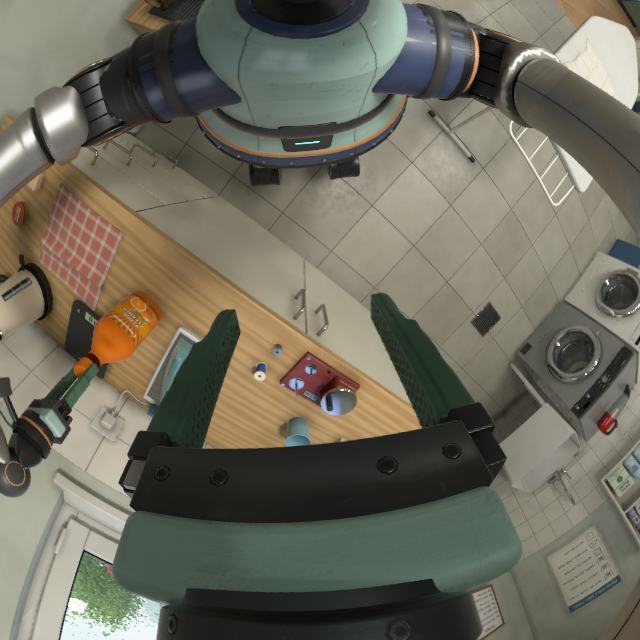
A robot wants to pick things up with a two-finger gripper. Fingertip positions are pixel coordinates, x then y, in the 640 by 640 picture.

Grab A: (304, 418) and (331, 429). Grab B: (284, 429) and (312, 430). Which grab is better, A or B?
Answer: B

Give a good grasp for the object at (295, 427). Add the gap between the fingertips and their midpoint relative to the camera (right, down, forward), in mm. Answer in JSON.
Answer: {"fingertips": [[284, 428], [311, 427]], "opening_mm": 75, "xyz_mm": [-62, 300, 737]}

